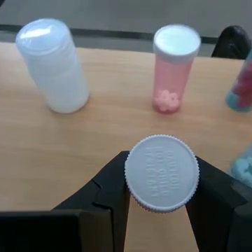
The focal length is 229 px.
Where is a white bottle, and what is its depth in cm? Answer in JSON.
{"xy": [52, 66], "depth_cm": 13.8}
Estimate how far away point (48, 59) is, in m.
0.134
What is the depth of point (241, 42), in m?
0.236
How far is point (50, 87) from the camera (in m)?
0.153
